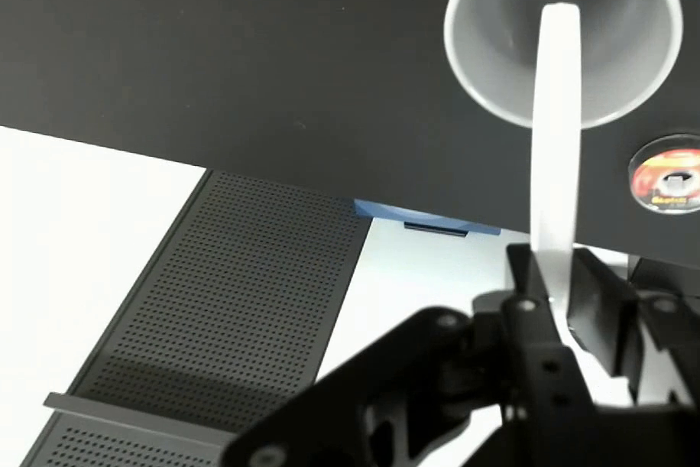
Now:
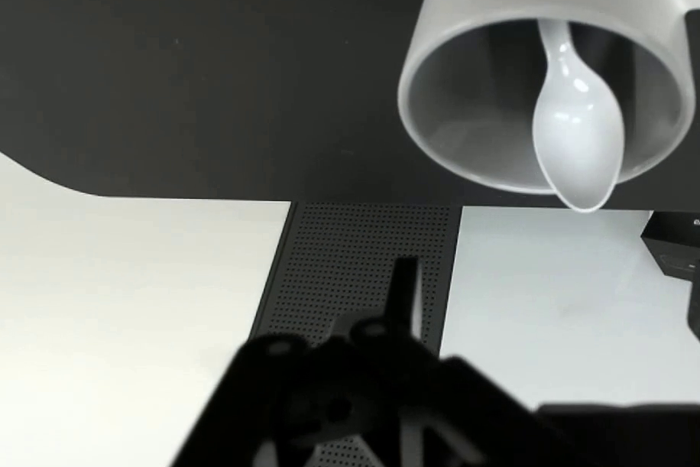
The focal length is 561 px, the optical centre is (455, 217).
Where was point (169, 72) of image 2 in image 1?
[149, 1]
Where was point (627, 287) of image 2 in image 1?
hidden
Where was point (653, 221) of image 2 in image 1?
hidden
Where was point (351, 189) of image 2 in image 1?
[289, 171]
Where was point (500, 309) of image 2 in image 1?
hidden
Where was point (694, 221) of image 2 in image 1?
hidden
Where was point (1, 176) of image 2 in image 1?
out of view
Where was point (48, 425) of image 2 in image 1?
out of view
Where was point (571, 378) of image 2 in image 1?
hidden
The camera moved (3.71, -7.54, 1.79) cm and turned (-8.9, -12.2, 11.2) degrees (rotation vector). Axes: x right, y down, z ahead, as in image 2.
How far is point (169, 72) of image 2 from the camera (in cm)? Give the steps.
Same point in image 1: (149, 1)
Lens distortion: small
Corrected for the turn = (149, 1) rotated by (8.9, 12.2, -11.2) degrees = (234, -27)
Parallax in y = -27 - 72 = -99 px
Pixels from centre = -27 - 217 = -244 px
Depth = (focal length * move down - pixels from centre * move ahead) / parallax = (561 * (-7.54) - (-244) * 1.79) / (-99) = (-4229.94 - (-436.76)) / (-99) = -3793.18 / (-99) = 38.3 cm
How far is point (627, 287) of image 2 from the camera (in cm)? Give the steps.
Same point in image 1: hidden, so can't triangulate
Depth: about 83.4 cm
